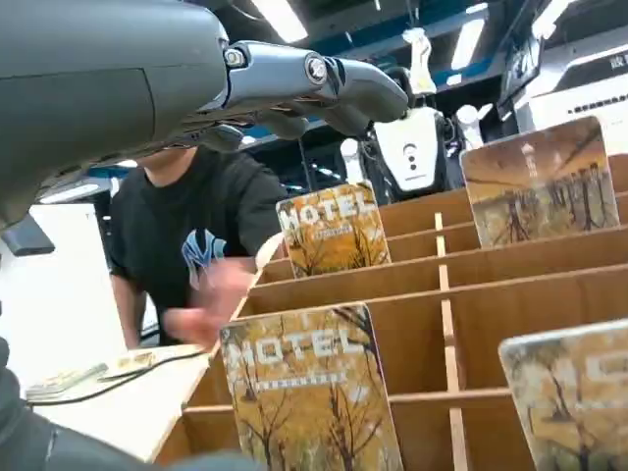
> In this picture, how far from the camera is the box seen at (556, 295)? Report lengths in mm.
Approx. 116 mm.
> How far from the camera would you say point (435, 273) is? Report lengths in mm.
Approx. 139 mm.
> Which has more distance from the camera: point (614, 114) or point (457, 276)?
Point (614, 114).
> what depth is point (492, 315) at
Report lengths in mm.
Approx. 120 mm.
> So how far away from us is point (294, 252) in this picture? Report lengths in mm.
Approx. 168 mm.
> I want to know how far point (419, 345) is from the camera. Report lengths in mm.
Approx. 125 mm.
